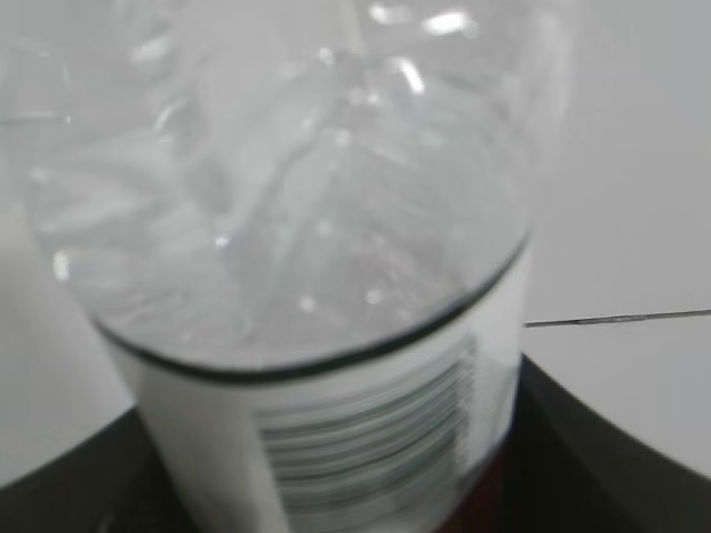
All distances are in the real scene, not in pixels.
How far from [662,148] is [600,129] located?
0.04m

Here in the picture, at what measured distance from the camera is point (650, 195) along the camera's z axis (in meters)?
0.36

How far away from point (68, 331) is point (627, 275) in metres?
0.34

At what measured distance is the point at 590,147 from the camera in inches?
14.16

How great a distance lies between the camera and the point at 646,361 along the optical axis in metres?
0.38

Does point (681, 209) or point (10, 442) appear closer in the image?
point (10, 442)

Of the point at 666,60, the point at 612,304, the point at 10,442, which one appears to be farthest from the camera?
the point at 612,304

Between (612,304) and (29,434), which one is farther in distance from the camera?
(612,304)

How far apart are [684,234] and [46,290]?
14.54 inches

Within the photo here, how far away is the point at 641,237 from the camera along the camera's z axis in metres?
0.37

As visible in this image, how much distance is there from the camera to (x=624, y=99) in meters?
0.34

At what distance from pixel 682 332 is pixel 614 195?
108 mm

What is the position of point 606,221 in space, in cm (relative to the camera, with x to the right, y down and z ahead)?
(16.7, -1.7, 37.0)

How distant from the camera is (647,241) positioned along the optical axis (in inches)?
14.46

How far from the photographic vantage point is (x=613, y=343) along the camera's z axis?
0.38 meters

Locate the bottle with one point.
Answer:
(301,222)

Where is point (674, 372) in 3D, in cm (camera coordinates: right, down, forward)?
(22.0, 8.8, 38.2)

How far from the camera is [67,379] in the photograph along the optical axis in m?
0.22
